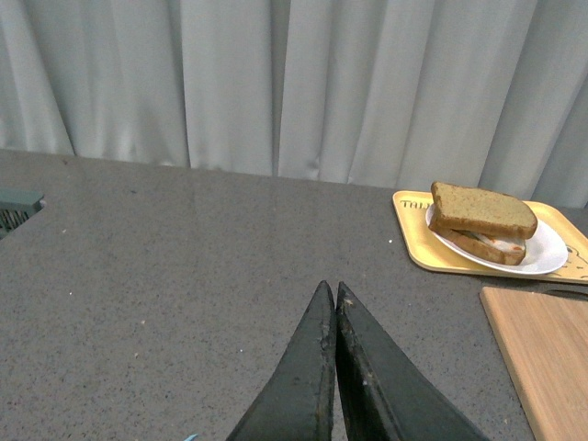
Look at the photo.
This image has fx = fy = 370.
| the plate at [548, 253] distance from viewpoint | 550 millimetres. |
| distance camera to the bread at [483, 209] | 538 millimetres. |
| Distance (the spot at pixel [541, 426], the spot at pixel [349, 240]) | 328 millimetres. |
